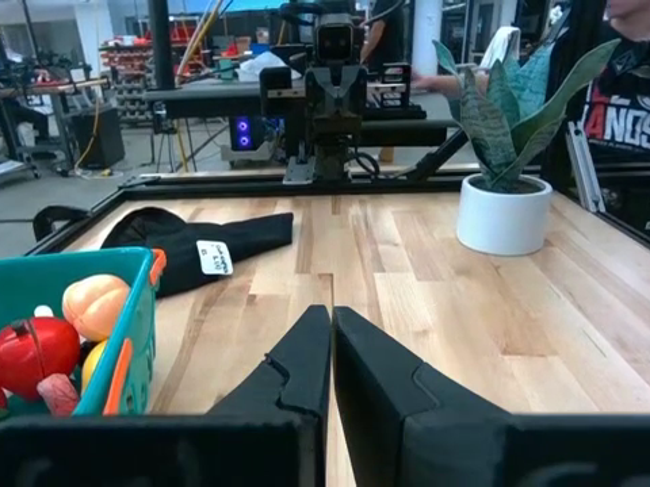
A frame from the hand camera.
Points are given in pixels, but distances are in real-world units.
- How far is it from the spot at pixel x=345, y=202 over to the spot at pixel x=581, y=313?
- Roughly 38.5 centimetres
- Which one is closer up, the spot at pixel x=313, y=383 or the spot at pixel x=345, y=202?
- The spot at pixel x=313, y=383
- What's the distance from my viewpoint to the spot at pixel x=424, y=280?
- Roughly 50.1 centimetres
